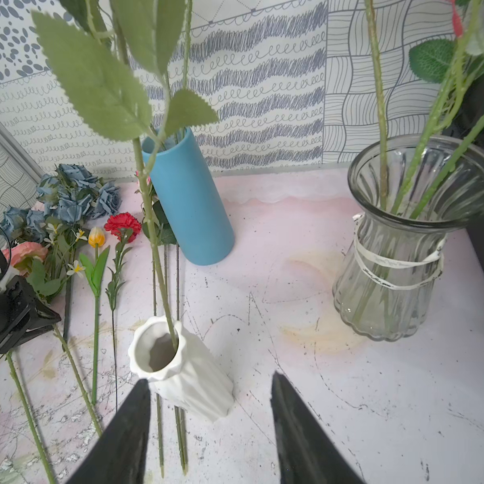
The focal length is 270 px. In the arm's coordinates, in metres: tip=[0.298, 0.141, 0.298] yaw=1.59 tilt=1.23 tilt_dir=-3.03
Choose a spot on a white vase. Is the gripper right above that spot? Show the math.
White vase: pixel (191, 382)
Where the gripper would land: (279, 470)
Error right in the image ≈ -0.055 m
Error up in the image ≈ 0.047 m
Image right, in the arm's axes = (cos(yaw), sin(yaw)) = (cos(1.59), sin(1.59)) = (-0.019, 1.000)
Image up, in the arm's axes = (-sin(yaw), cos(yaw)) = (-1.000, -0.019)
Move = error right × image right + error up × image up = -0.055 × (-0.019, 1.000) + 0.047 × (-1.000, -0.019) = (-0.046, -0.056) m
New position = tip + move = (0.298, 0.141) + (-0.046, -0.056) = (0.252, 0.085) m
Length of the move = √((-0.046)² + (-0.056)²) = 0.072 m
Lined up (within 0.02 m)? 0.072 ≥ 0.02, so no
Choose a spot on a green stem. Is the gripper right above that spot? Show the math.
Green stem: pixel (38, 442)
Where the gripper would land: (279, 470)
Error right in the image ≈ -0.329 m
Error up in the image ≈ 0.034 m
Image right, in the arm's axes = (cos(yaw), sin(yaw)) = (cos(1.59), sin(1.59)) = (-0.019, 1.000)
Image up, in the arm's axes = (-sin(yaw), cos(yaw)) = (-1.000, -0.019)
Move = error right × image right + error up × image up = -0.329 × (-0.019, 1.000) + 0.034 × (-1.000, -0.019) = (-0.028, -0.330) m
New position = tip + move = (0.298, 0.141) + (-0.028, -0.330) = (0.270, -0.189) m
Length of the move = √((-0.028)² + (-0.330)²) = 0.331 m
Lined up (within 0.02 m)? 0.331 ≥ 0.02, so no
